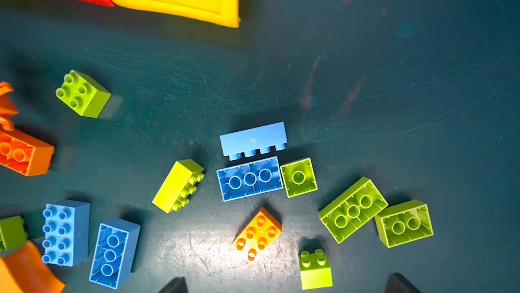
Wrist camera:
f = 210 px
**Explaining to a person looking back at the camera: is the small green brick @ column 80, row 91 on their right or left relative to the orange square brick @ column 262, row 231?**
right

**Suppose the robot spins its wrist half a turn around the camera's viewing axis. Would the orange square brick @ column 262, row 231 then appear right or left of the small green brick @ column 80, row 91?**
left

